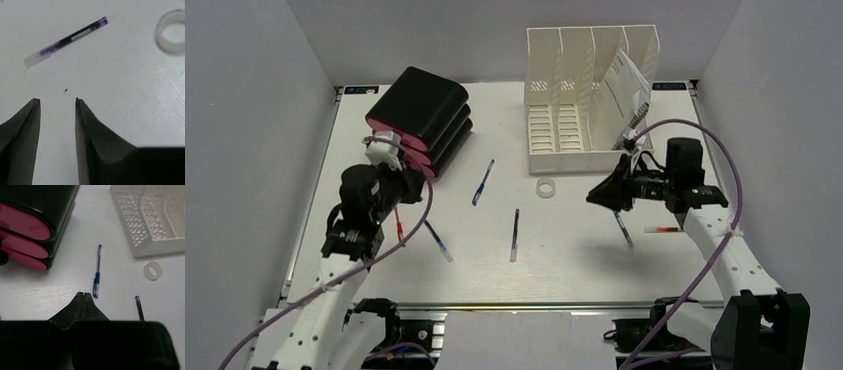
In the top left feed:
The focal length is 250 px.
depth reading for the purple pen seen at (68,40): 36cm
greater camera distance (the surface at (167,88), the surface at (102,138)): The surface at (167,88)
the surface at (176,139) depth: 29cm
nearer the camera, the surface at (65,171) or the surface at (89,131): The surface at (89,131)
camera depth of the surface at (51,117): 35cm
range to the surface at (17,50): 39cm
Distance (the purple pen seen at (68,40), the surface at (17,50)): 9cm
